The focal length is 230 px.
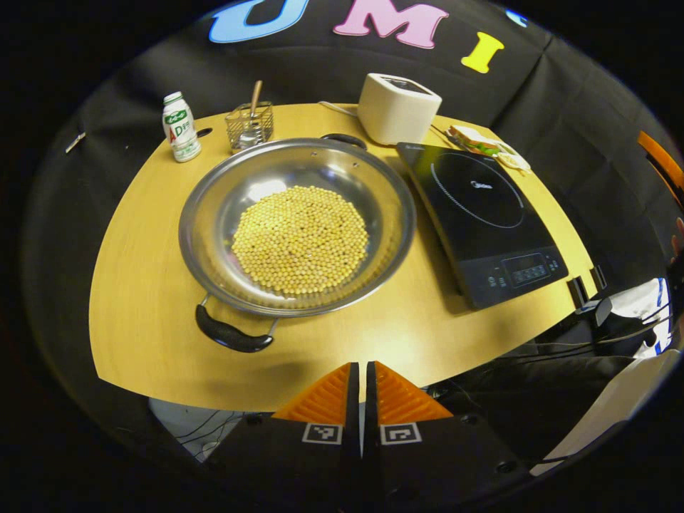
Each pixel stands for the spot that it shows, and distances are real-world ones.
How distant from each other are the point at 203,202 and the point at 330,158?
188 mm

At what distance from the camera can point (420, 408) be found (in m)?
0.08

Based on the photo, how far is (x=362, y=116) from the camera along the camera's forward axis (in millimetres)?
429

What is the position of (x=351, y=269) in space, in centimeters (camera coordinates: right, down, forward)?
(1.1, 1.7, 26.1)

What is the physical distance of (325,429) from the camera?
63 mm

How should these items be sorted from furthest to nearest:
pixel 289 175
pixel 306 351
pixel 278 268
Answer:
pixel 289 175 → pixel 278 268 → pixel 306 351

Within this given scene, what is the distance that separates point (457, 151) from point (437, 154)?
0.06 m

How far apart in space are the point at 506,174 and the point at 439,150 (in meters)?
0.15

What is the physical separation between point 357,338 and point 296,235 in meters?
0.15

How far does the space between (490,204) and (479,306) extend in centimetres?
18.7

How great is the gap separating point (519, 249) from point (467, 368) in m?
0.20

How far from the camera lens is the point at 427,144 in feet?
1.45

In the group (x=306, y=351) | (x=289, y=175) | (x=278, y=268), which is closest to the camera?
(x=306, y=351)

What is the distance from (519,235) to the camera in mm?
261

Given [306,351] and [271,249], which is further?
[271,249]

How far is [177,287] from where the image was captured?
242mm

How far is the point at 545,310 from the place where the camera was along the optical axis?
0.25m

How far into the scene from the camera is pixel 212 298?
239mm

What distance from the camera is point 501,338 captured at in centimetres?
22.9

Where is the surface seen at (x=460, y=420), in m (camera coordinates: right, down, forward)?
(0.044, 0.074, 0.059)

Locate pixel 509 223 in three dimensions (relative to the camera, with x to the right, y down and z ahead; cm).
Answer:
(24.5, -5.8, 27.1)

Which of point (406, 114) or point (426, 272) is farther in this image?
point (406, 114)

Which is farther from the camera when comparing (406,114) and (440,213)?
(406,114)
